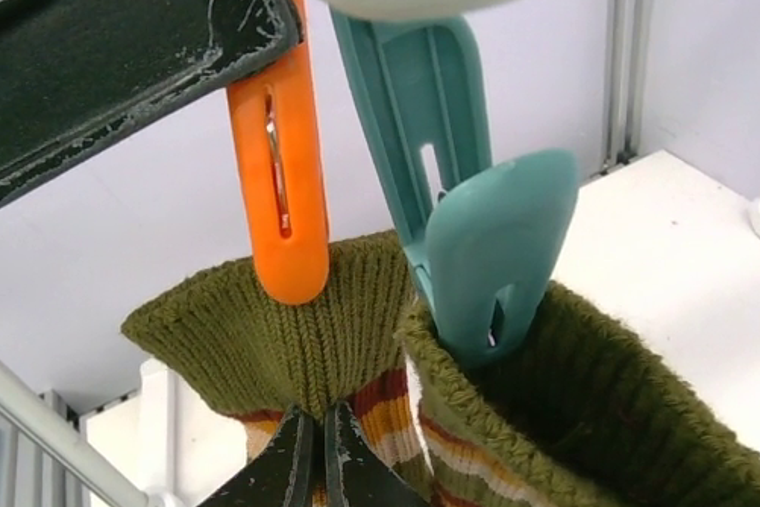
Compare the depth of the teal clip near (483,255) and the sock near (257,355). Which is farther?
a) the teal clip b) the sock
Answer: b
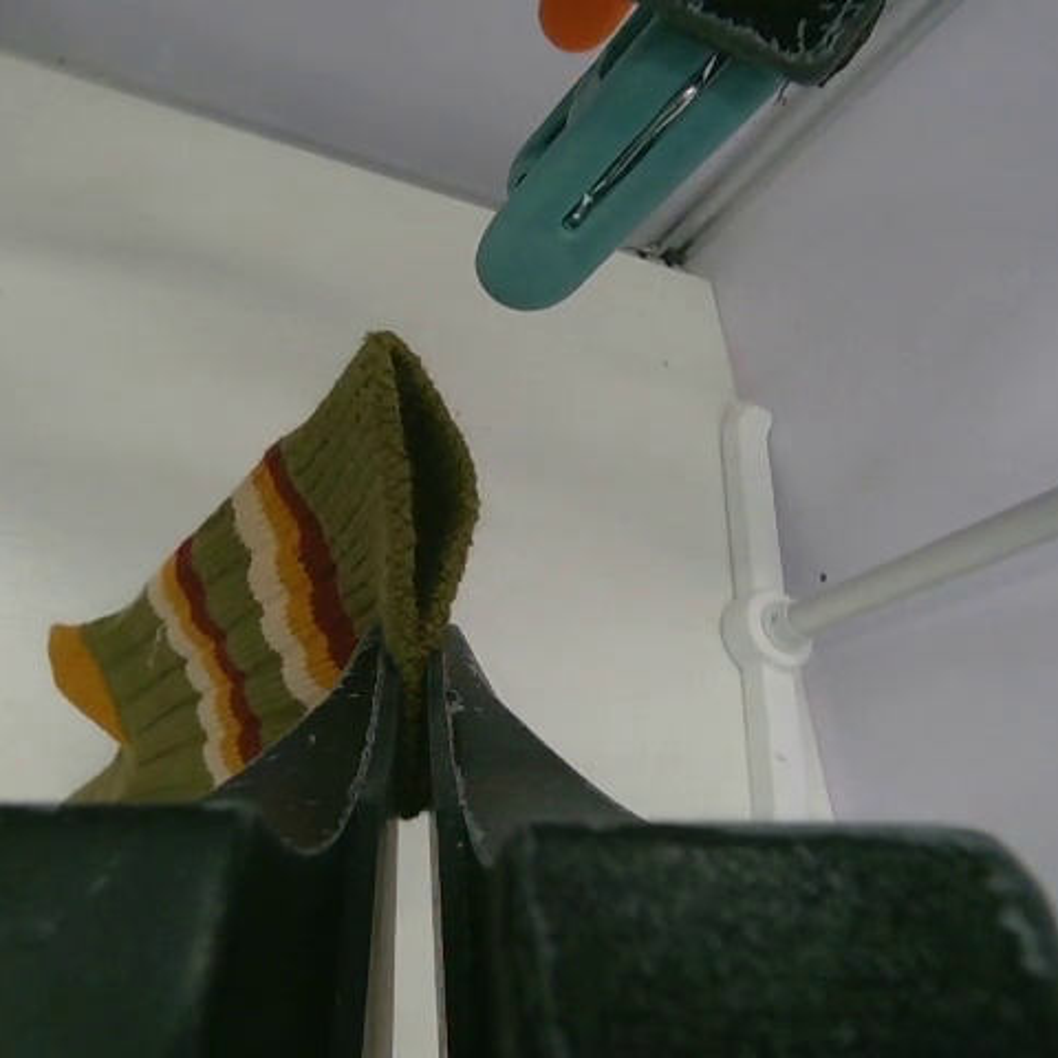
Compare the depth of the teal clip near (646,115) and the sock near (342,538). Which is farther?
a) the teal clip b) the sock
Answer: b
